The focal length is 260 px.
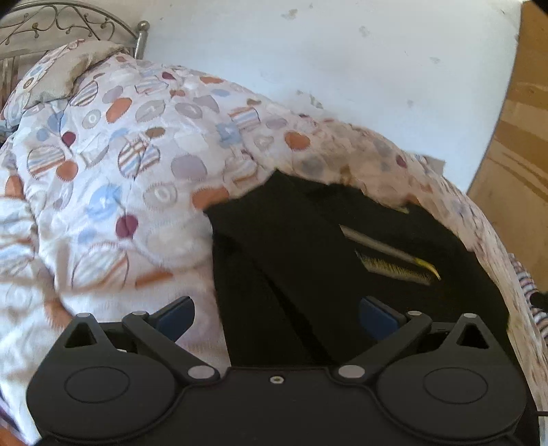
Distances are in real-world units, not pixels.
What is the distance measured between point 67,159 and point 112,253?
0.265 metres

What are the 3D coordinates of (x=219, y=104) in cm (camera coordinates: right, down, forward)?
(-13.6, -31.1, 53.7)

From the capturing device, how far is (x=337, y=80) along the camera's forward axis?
1193mm

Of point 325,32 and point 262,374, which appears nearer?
point 262,374

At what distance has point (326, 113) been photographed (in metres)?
1.305

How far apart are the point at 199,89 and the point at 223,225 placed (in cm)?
43.2

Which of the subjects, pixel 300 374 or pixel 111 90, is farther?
pixel 111 90

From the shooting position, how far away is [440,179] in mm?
698

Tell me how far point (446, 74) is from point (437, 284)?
140.2 cm

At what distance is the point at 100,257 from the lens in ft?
0.894

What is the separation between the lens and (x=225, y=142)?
0.468m

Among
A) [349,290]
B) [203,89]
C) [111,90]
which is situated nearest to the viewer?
[349,290]

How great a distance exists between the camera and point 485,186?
3.802 feet

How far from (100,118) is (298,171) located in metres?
0.438

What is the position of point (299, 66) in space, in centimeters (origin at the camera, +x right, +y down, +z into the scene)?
(12.2, -93.1, 118.3)

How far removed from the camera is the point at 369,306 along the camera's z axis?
0.123 m

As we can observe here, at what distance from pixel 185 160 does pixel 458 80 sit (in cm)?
157.1

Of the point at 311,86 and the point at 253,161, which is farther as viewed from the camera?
the point at 311,86

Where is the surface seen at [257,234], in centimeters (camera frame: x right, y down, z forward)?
(-2.5, -0.4, 32.6)

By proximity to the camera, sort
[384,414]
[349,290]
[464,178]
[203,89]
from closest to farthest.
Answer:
1. [384,414]
2. [349,290]
3. [203,89]
4. [464,178]

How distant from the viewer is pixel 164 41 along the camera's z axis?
1.154 meters

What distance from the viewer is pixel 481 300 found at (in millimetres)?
343

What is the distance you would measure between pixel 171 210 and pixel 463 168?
168.3 centimetres
